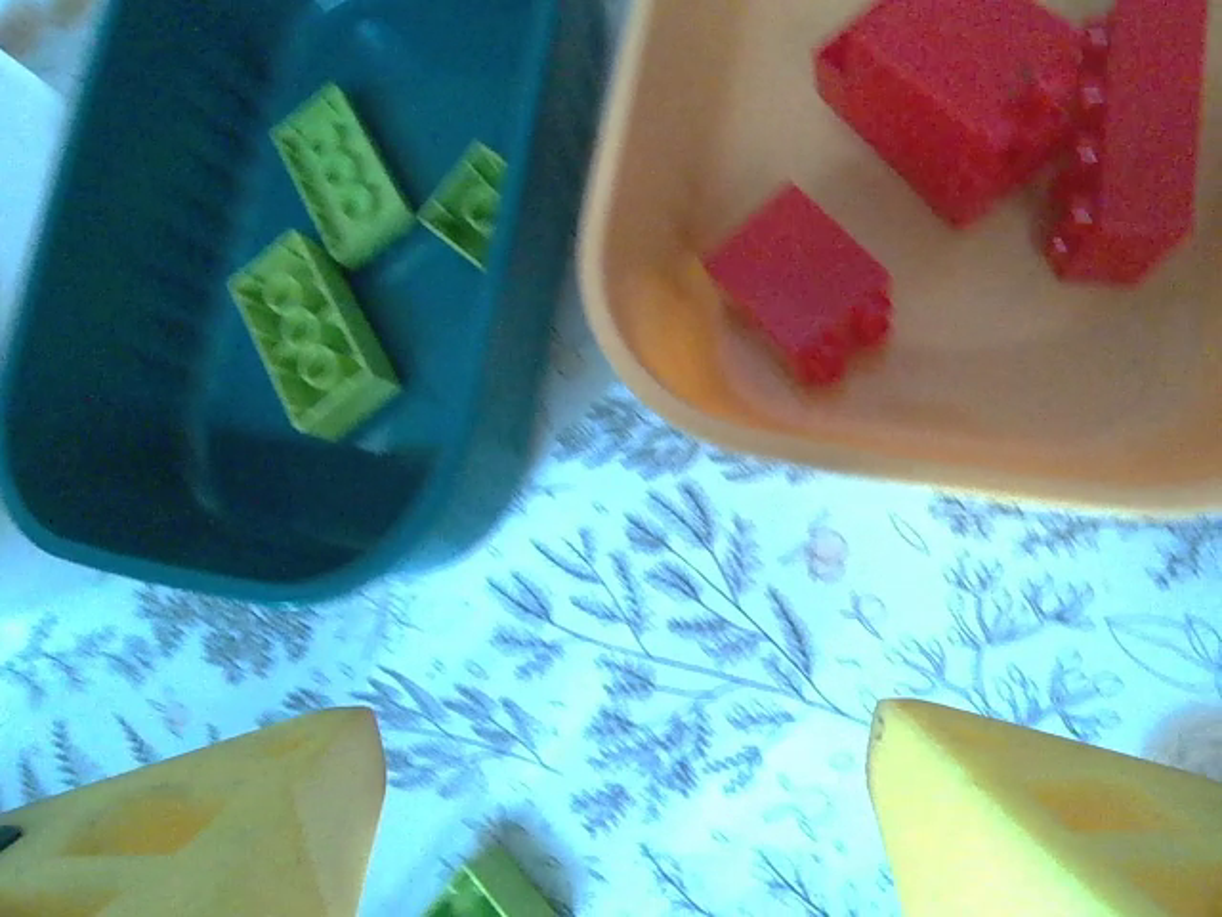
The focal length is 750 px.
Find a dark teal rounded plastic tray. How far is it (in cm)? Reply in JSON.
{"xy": [115, 383], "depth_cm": 25.2}
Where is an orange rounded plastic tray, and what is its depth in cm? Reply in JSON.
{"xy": [955, 363], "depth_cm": 20.5}
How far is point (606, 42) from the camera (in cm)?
24.7
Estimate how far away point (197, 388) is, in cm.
27.7
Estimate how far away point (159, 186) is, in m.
0.260
